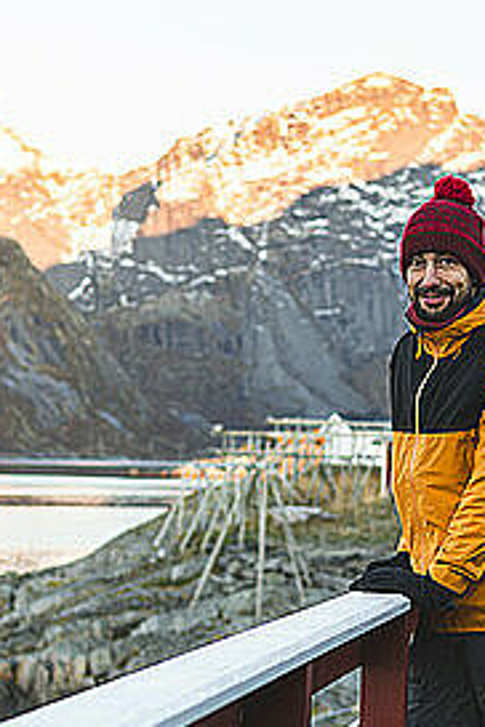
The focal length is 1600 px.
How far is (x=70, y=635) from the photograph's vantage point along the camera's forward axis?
31686 millimetres

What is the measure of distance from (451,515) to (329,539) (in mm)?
33358

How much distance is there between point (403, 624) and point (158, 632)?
26.3 metres

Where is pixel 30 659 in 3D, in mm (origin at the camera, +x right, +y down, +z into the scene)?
(-4166, 5828, 31519)

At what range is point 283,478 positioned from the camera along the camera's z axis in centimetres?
3692

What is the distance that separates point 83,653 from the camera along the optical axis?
30561 mm

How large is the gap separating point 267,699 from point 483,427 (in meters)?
1.08

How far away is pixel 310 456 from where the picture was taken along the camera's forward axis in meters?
47.4

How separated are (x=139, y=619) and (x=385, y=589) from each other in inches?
1130

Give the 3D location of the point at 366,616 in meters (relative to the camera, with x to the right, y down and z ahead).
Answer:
(0.21, 0.43, 2.67)

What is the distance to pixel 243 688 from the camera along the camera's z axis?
69.8 inches

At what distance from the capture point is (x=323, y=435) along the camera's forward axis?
46.6 m

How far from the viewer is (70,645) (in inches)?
1224

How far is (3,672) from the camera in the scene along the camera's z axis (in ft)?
107

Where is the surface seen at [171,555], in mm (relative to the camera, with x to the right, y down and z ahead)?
(-1659, 4519, 37600)

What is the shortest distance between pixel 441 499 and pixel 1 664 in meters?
31.0

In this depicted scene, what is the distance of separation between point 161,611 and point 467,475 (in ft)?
94.6

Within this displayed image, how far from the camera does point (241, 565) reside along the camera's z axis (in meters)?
34.5
